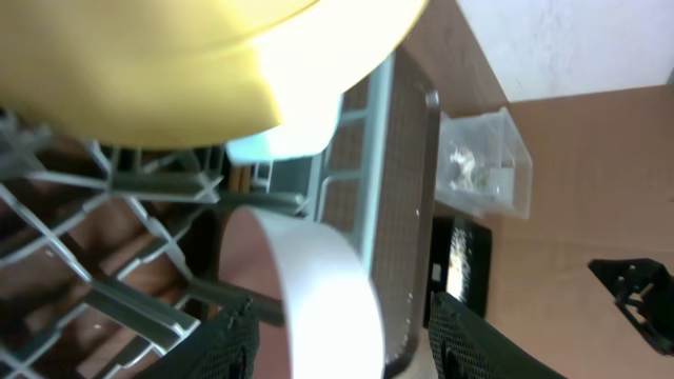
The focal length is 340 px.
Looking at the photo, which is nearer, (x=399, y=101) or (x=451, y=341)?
(x=451, y=341)

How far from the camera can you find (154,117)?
9.1 centimetres

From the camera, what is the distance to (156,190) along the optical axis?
147 mm

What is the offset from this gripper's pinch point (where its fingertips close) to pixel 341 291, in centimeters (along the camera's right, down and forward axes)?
(0.2, 0.7, 4.2)

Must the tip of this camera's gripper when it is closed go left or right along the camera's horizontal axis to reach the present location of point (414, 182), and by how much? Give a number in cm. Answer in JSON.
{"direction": "right", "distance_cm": 10.8}

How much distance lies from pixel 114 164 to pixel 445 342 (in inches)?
6.70

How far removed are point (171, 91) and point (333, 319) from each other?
95 mm

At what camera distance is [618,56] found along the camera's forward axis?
745 mm

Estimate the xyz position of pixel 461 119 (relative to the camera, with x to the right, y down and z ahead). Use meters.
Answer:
(0.191, -0.110, 0.534)

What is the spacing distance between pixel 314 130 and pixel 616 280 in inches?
19.52

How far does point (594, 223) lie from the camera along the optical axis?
86.2 centimetres

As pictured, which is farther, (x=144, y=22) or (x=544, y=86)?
(x=544, y=86)

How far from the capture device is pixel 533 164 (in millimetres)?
969

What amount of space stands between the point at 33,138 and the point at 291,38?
0.14 meters

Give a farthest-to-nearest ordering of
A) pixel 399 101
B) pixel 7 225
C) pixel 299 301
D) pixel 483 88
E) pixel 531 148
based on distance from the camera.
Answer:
pixel 531 148 → pixel 483 88 → pixel 399 101 → pixel 7 225 → pixel 299 301

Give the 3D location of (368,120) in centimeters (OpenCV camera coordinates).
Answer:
(1.8, -4.4, 21.7)

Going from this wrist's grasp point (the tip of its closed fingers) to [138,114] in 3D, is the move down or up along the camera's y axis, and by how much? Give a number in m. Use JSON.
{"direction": "up", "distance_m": 0.054}

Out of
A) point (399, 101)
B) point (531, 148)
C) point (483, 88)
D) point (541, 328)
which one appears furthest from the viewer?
point (531, 148)

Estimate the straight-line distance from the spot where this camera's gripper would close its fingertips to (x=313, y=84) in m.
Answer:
0.06

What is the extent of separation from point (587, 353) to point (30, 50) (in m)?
1.10

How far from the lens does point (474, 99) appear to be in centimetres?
73.0

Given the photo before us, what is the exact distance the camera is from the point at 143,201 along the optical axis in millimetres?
187

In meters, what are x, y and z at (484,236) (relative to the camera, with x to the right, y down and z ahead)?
(0.307, 0.098, 0.720)

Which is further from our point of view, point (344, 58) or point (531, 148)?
point (531, 148)

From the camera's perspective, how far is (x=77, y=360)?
0.17 metres

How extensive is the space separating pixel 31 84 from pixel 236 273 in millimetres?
134

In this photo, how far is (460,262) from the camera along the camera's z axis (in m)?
0.66
